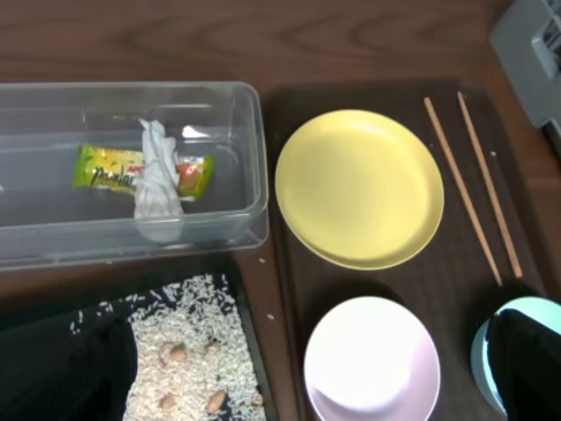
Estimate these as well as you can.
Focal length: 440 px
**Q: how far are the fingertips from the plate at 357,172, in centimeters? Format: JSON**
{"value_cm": 40.4}

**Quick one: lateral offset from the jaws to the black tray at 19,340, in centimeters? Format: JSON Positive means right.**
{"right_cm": -25.1}

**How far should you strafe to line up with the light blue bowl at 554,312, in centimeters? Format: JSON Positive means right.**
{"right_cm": 24.0}

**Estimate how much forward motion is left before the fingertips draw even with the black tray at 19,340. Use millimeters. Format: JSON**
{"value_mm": 204}

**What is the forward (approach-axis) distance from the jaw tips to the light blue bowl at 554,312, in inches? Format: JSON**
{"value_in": 9.9}

